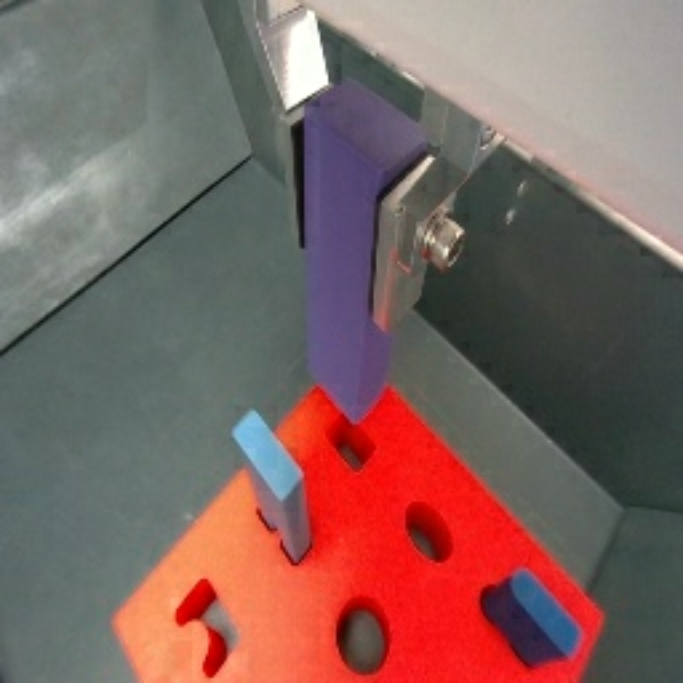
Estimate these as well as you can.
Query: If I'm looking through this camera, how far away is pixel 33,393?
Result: I'd estimate 39.8 centimetres.
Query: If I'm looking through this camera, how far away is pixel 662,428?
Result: I'd estimate 30.0 centimetres.
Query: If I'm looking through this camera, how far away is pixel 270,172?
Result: I'd estimate 52.8 centimetres.
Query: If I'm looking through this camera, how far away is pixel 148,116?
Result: I'd estimate 47.6 centimetres.
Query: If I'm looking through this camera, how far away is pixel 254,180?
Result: I'd estimate 52.3 centimetres.
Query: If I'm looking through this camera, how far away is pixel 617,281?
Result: I'd estimate 28.5 centimetres.
